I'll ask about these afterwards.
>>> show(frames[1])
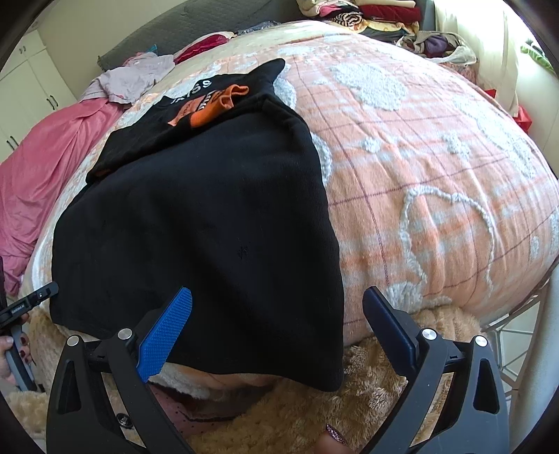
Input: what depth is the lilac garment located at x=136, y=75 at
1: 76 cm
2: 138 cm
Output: 1
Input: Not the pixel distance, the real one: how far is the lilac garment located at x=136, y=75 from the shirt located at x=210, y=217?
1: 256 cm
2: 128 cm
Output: 2
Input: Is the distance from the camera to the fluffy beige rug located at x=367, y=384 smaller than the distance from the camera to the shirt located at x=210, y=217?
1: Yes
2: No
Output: 1
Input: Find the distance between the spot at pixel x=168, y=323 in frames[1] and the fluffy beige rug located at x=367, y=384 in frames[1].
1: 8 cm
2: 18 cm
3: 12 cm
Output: 3
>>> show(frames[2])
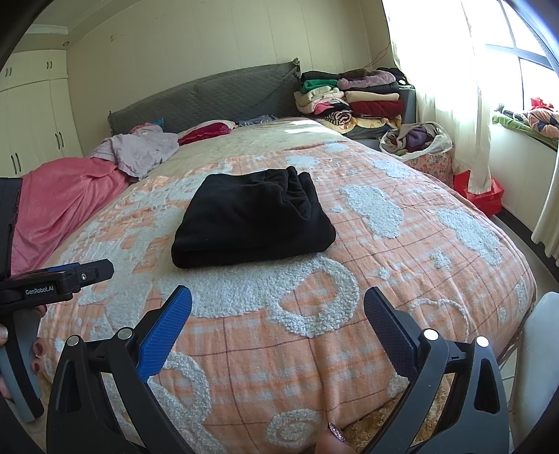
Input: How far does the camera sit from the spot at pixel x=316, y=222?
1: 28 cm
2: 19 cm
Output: 1
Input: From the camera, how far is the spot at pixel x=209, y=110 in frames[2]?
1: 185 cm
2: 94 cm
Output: 1
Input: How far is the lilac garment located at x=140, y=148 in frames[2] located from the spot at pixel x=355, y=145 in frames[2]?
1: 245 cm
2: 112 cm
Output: 2
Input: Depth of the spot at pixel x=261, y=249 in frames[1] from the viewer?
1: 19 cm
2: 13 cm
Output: 2
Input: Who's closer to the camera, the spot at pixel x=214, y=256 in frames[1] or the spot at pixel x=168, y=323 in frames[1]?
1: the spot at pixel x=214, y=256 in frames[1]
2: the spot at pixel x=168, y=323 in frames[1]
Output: 2
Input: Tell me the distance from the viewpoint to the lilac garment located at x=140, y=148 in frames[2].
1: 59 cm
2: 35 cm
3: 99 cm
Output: 3
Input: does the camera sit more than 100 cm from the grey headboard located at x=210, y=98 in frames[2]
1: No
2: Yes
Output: 2
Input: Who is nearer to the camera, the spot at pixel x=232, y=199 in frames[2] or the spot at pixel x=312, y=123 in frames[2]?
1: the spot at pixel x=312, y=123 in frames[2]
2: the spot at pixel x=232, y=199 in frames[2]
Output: 2
